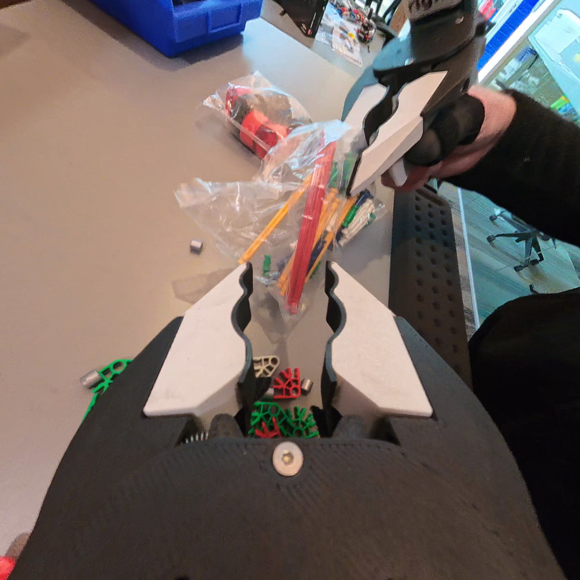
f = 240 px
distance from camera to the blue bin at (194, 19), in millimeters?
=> 295
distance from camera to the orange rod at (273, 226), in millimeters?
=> 149
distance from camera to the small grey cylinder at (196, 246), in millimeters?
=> 217
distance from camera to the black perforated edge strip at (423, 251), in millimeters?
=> 313
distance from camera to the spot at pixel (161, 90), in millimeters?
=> 291
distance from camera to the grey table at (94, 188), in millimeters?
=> 213
